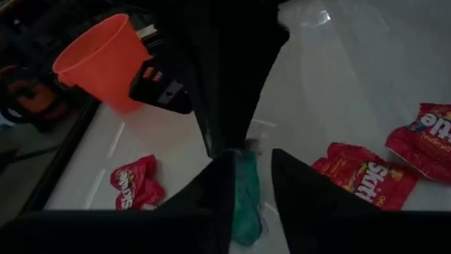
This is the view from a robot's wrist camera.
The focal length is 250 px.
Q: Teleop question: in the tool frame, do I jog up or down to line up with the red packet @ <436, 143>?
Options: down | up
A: down
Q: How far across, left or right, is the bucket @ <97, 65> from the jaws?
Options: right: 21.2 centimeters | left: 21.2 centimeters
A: left: 21.2 centimeters
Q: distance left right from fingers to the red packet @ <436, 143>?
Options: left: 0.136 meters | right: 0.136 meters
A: right: 0.136 meters
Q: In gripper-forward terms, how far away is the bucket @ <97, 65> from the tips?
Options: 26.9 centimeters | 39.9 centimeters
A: 26.9 centimeters
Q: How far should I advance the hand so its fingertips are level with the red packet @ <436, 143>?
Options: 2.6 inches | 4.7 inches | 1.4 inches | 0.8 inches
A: 2.6 inches
